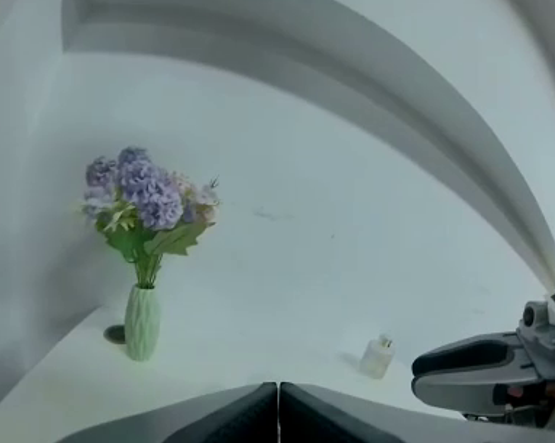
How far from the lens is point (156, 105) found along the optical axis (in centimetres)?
42.7

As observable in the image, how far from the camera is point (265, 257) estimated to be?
0.484 meters

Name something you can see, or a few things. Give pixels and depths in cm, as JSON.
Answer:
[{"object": "small white vessel", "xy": [379, 355], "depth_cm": 40.3}]

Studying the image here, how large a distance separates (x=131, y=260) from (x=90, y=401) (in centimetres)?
19.6

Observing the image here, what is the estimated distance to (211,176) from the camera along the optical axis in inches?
17.96

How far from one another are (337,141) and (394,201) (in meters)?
0.224

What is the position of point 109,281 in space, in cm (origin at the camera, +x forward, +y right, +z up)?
(39.7, -36.6, -11.2)

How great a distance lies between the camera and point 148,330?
10.99 inches

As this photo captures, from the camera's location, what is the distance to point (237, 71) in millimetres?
468

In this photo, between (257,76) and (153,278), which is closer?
(153,278)

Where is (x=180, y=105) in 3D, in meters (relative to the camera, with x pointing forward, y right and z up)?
(0.440, -0.199, 0.254)

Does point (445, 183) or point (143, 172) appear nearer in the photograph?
point (143, 172)

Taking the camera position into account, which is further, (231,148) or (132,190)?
(231,148)

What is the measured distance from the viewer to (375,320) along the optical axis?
0.567 metres

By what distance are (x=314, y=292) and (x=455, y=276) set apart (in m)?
0.586

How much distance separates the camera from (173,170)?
0.437 m

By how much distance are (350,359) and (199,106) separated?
686 mm

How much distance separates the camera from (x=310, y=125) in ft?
1.679
